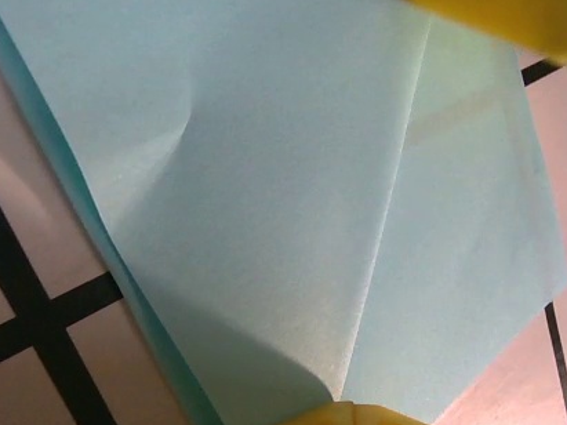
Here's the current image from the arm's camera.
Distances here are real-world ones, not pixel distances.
| direct distance the point at x=196, y=417–the point at x=224, y=11 | 58 mm |
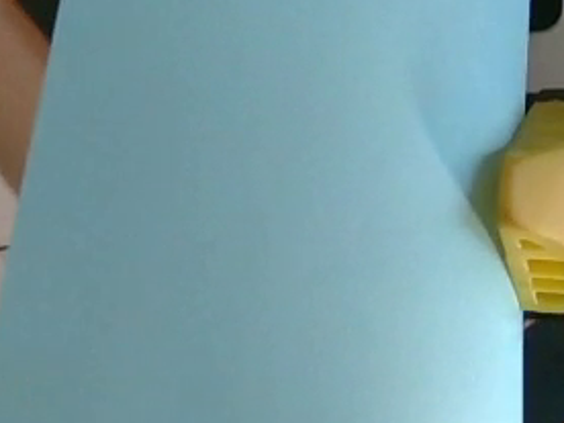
| direct distance the point at x=162, y=248–the point at x=348, y=258 | 39 mm |
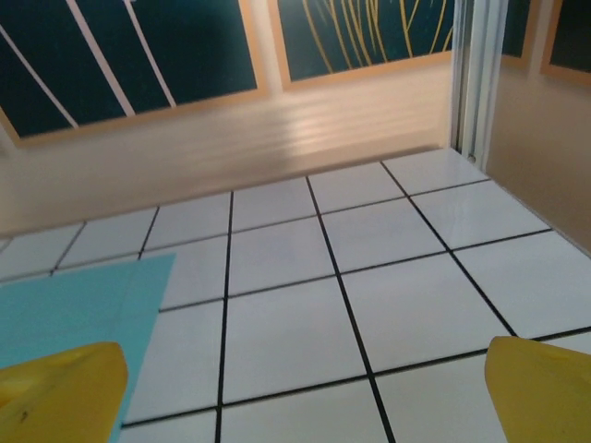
| direct distance the point at x=43, y=17–the point at x=231, y=150 | 246 mm |
